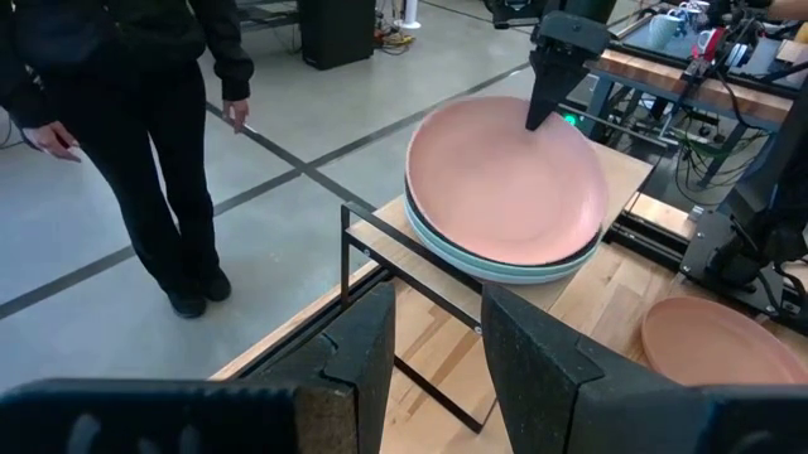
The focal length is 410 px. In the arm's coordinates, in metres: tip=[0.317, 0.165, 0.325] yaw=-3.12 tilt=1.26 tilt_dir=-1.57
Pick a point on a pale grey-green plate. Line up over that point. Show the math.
Pale grey-green plate: at (505, 270)
Where the gripper would land: below the image
Gap right in the image ~ 0.084 m
Gap up in the image ~ 0.175 m
Image right, in the arm's axes = (cos(yaw), sin(yaw)) = (cos(-3.12), sin(-3.12)) = (-1.000, -0.022)
Image up, in the arm's axes = (-sin(yaw), cos(yaw)) = (0.022, -1.000)
Move = gap right * image right + gap up * image up = 0.084 * (-1.000, -0.022) + 0.175 * (0.022, -1.000) = (-0.080, -0.177) m
New position = tip + move = (0.317, 0.165) + (-0.080, -0.177) = (0.237, -0.012) m
Length of the move = sqrt((-0.080)**2 + (-0.177)**2) = 0.194 m
Lined up before moving (within 0.02 m)? 0.194 >= 0.02, so no
